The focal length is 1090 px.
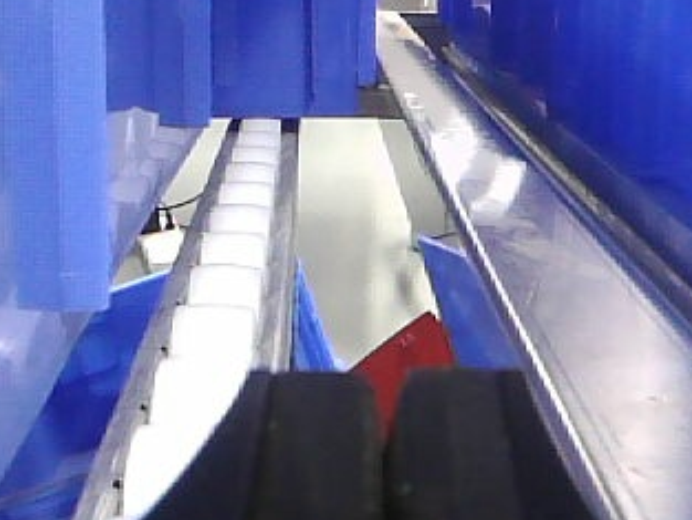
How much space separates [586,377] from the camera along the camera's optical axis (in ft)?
0.94

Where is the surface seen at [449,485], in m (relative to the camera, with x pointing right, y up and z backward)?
(0.008, -0.018, -0.090)

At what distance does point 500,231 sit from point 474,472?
320mm

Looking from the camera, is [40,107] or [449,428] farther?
[40,107]

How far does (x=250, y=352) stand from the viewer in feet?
1.12

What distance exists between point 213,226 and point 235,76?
0.19 meters

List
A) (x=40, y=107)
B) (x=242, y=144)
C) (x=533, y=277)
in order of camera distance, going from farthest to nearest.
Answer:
(x=242, y=144) → (x=533, y=277) → (x=40, y=107)

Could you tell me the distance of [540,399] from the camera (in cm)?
26.9

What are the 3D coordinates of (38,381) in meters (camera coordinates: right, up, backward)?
(-0.071, -0.028, -0.261)

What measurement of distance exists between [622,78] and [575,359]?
0.666 feet

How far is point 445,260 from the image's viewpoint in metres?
0.41

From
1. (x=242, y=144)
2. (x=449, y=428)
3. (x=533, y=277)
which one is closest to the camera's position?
(x=449, y=428)

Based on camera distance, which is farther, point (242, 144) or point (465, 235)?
point (242, 144)

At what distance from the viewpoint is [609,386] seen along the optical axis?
0.28 m

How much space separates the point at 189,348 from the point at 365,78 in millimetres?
335

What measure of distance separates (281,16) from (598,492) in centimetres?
43.2

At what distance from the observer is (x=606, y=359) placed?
0.973 feet

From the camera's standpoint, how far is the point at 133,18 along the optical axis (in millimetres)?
424

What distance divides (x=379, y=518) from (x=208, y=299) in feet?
0.97

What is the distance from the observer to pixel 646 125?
0.44 metres

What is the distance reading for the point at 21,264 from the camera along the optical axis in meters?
0.26

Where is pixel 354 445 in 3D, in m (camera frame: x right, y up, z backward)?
(0.001, -0.016, -0.095)
